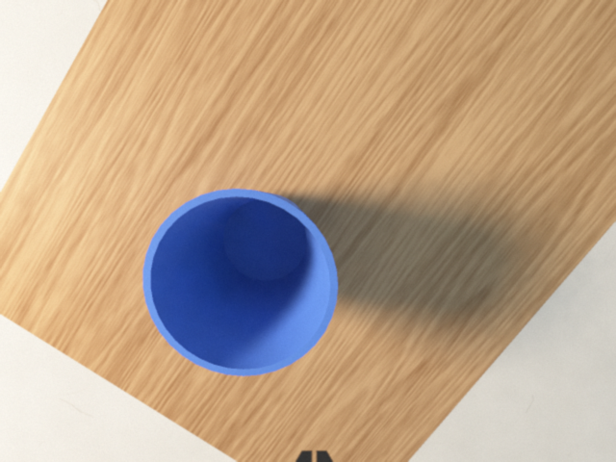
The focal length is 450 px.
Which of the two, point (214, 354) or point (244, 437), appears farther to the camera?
point (244, 437)

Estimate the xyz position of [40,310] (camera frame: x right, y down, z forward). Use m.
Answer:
(-0.163, 0.048, 0.273)

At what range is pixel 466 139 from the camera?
0.247m

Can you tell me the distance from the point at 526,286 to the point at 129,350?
0.796 ft

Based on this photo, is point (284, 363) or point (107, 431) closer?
point (284, 363)

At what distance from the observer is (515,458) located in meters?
0.285

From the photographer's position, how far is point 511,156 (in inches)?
9.77

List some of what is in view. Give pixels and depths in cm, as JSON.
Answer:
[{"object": "cup", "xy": [240, 282], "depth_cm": 25.1}]

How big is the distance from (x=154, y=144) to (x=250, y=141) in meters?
0.054

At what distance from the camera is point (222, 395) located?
28.1 cm

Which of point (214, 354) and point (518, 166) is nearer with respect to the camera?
point (214, 354)

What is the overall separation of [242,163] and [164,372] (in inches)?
5.50

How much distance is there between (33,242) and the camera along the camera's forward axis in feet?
0.868

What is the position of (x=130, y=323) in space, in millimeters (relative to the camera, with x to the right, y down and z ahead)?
(-108, 57, 273)

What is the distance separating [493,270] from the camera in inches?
10.28

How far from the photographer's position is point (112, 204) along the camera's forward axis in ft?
0.849

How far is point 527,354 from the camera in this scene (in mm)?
271

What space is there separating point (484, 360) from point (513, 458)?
0.234 ft
